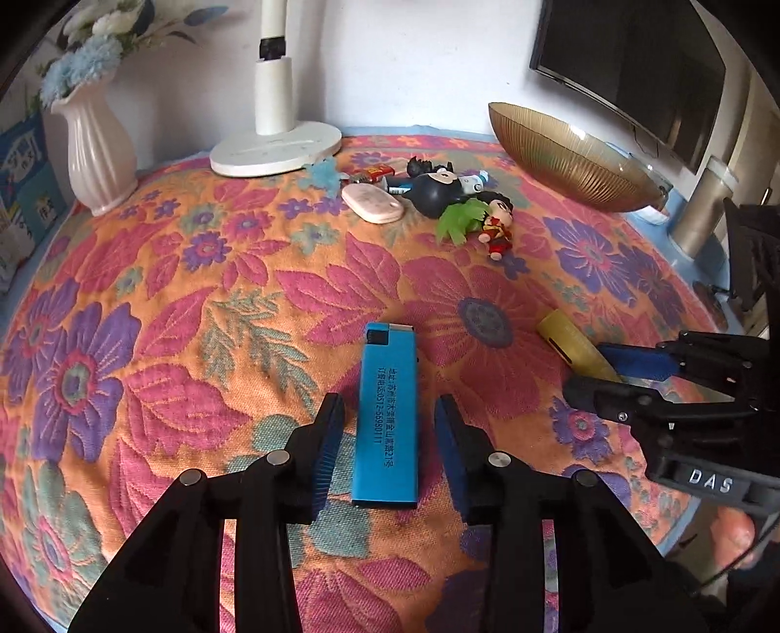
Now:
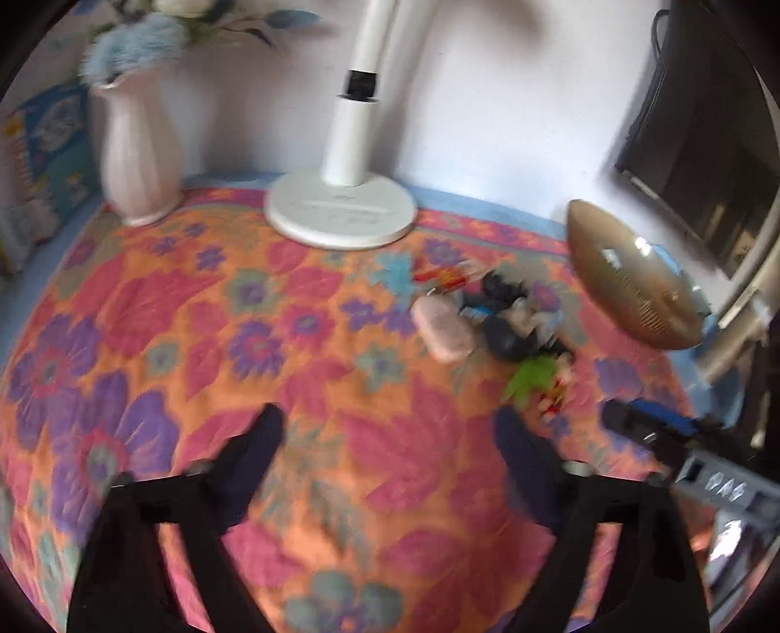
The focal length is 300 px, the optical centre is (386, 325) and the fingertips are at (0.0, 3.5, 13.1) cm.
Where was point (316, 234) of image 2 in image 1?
[253, 168]
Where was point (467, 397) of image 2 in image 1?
[403, 247]
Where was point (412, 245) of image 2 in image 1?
[340, 159]
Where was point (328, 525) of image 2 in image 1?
[270, 367]
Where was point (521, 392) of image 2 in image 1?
[454, 229]
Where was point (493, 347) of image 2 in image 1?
[421, 206]
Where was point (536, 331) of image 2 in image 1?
[458, 182]
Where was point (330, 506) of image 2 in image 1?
[271, 350]
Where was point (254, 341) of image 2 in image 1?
[204, 245]
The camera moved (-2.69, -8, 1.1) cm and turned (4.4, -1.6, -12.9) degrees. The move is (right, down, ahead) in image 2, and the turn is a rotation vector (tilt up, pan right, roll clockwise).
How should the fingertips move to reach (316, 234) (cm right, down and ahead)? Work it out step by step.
Same point in image 1: (253, 168)
Lens distortion: too large to triangulate
Estimated depth ≈ 24.3 cm
Right of the camera ≈ -5.9 cm
Down from the camera ≈ -7.8 cm
Offset = (right, down, depth) − fingertips = (-5.9, -7.8, 24.3) − (0.0, 3.5, 13.1) = (-5.9, -11.3, 11.2) cm
Would the fingertips close on that exact spot? no
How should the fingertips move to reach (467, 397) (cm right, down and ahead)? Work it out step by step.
Same point in image 1: (403, 247)
Lens distortion: small
Corrected for the turn = (403, 247) rotated by (-4.4, 1.6, 12.9) degrees = (425, 277)
Shift in y = 277 − 397 = -120 px
Pixels from centre = 277 − 325 = -48 px
Depth = (focal length × move down − pixels from centre × move ahead) ÷ shift = (300 × (-8) − (-48) × 1.1) ÷ (-120) = (-2400 − (-52.8)) ÷ (-120) = -2347.2 ÷ (-120) = 19.6 cm
Right of the camera ≈ 5.6 cm
Down from the camera ≈ 4.9 cm
Offset = (right, down, depth) − fingertips = (5.6, 4.9, 19.6) − (0.0, 3.5, 13.1) = (5.6, 1.4, 6.5) cm
Would the fingertips close on that exact spot? no
